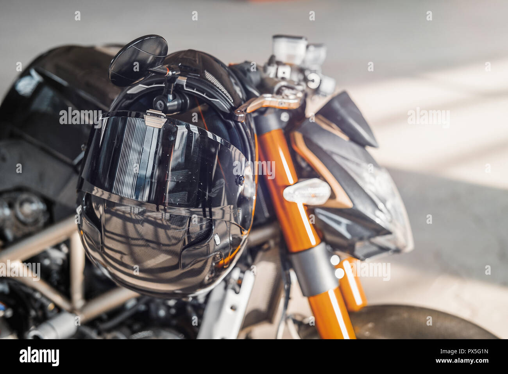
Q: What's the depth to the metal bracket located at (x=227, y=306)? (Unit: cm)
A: I'd say 78.5 centimetres.
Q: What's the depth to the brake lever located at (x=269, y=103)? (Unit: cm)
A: I'd say 66.5 centimetres.
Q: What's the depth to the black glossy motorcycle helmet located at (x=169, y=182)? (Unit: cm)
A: I'd say 61.4 centimetres.
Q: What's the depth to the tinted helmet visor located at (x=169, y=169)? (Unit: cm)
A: I'd say 61.3 centimetres.
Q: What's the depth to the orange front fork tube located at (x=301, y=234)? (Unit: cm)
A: I'd say 73.7 centimetres.
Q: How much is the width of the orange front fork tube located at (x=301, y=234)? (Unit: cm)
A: Around 4.8 centimetres, I'd say.
